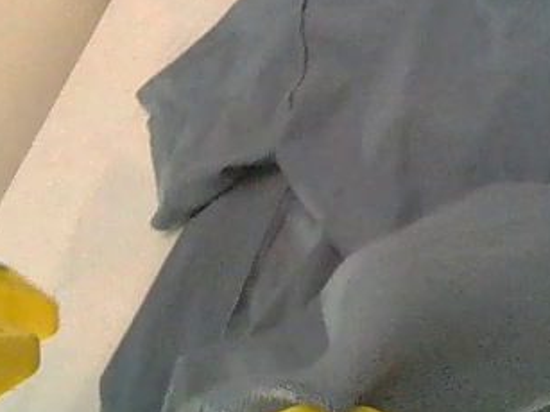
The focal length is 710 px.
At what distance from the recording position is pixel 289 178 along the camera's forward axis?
1.433ft

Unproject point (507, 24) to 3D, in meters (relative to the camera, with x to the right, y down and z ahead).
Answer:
(0.134, -0.104, 0.392)

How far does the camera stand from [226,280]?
450 mm

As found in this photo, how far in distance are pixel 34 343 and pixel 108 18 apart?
0.605 meters

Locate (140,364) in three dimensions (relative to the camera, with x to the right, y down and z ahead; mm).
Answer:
(-85, 101, 461)

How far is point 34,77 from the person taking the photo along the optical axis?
83.4 centimetres

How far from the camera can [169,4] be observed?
71.5cm

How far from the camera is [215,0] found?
2.133ft

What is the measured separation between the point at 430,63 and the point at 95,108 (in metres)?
0.395

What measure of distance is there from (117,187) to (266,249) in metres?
0.211

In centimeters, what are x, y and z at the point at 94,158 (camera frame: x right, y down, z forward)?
(-16.4, -4.4, 65.7)

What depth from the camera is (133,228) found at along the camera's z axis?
0.554 meters

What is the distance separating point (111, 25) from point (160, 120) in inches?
9.45

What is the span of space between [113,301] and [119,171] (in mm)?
135

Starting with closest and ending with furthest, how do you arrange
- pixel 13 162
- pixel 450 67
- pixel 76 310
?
1. pixel 450 67
2. pixel 76 310
3. pixel 13 162

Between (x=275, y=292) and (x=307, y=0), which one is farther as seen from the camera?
(x=307, y=0)

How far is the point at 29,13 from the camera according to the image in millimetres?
831

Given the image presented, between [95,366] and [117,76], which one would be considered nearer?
[95,366]

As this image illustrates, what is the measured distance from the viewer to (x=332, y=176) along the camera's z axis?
42.4 centimetres

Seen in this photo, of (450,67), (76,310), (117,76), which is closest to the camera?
(450,67)

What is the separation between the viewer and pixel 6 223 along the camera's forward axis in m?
0.717

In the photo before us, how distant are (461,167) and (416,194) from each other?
0.028 meters

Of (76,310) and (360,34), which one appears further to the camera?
(76,310)
